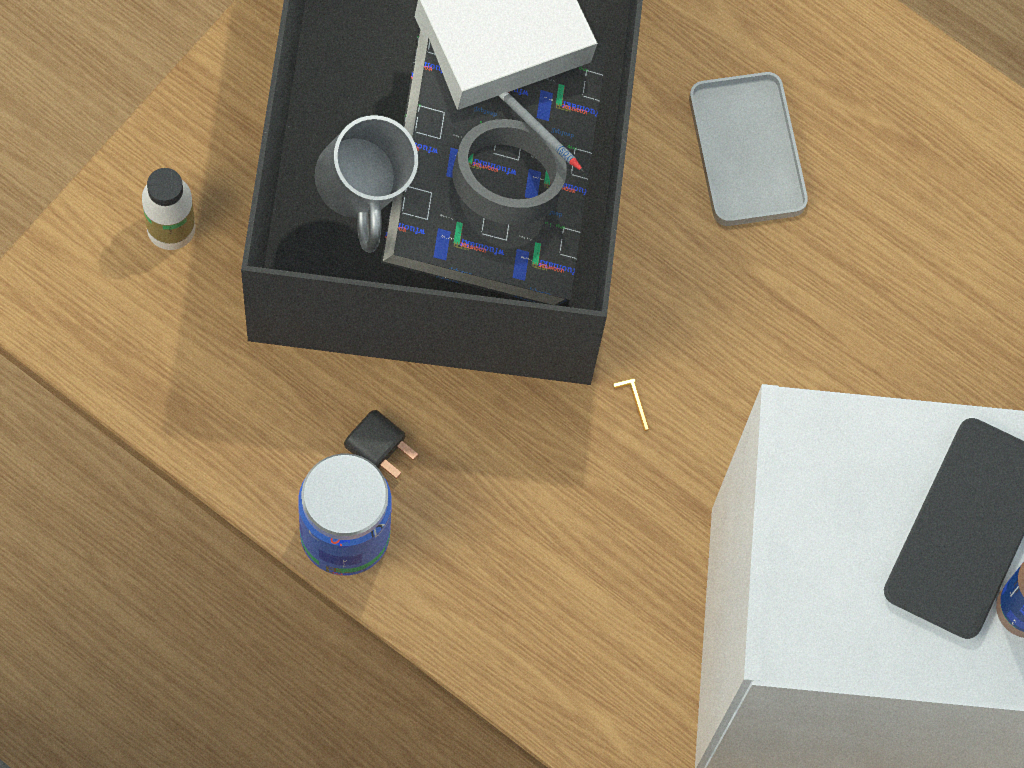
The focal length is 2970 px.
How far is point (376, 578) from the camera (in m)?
2.513
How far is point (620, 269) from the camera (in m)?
2.616
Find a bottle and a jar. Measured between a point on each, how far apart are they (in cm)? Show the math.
Bottle: at (168, 209), depth ≈ 252.7 cm
Jar: at (344, 514), depth ≈ 240.9 cm
Offset in the image plane ≈ 29.8 cm
Depth offset = 252.7 - 240.9 = 11.8 cm
Total distance = sqrt(offset in the image plane^2 + depth offset^2) = sqrt(29.8^2 + 11.8^2) = 32.1 cm
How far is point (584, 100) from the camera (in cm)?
257.4
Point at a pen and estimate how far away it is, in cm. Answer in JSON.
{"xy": [540, 130], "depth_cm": 249.8}
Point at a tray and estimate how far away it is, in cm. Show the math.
Pixel: (748, 149)
Edge pixels: (701, 158), (794, 139)
Size in pixels = sqrt((794 - 701)^2 + (158 - 139)^2) = 95 px
Real size ≈ 8.6 cm
Depth = focal length * real size / size in pixels = 2970 * 8.6 / 95 = 268.9 cm
